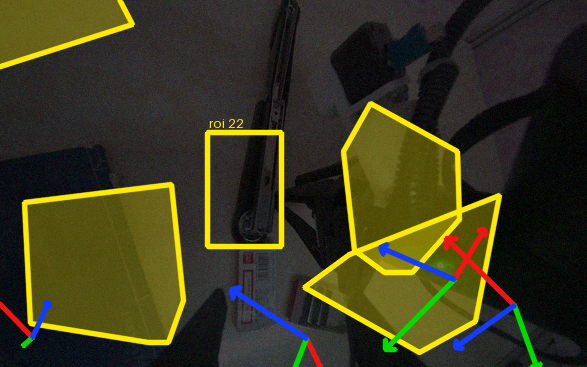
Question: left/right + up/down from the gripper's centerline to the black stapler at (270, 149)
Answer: 13 mm left and 24 mm up.

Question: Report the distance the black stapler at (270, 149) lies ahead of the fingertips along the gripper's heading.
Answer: Something like 134 mm.

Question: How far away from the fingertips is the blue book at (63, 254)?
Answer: 158 mm from the fingertips.

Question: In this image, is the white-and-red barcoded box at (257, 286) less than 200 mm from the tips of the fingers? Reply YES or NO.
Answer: YES

